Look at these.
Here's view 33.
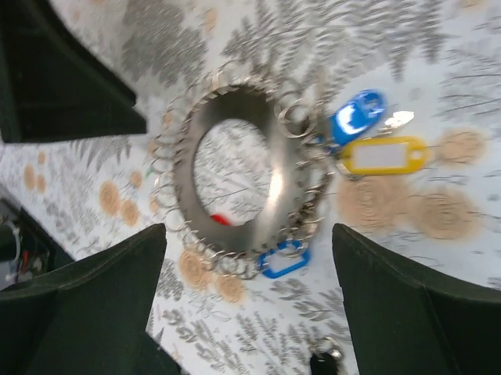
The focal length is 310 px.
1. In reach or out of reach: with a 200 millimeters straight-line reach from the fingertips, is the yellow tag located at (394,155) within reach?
Yes
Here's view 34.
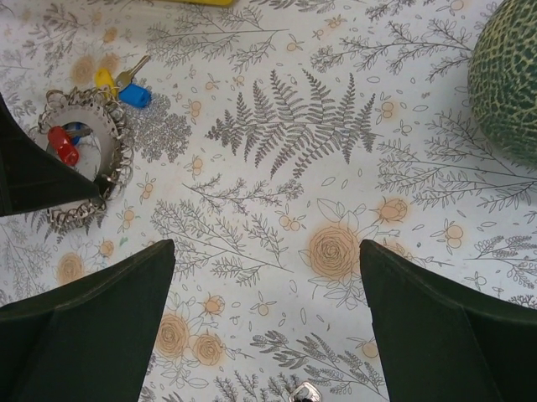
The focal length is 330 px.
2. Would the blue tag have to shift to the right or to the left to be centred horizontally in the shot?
Right
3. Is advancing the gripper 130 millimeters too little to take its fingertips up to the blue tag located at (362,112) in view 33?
No
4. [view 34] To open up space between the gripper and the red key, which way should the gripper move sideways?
Right
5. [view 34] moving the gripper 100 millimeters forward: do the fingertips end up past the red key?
No
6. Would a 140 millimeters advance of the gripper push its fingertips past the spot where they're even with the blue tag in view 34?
No
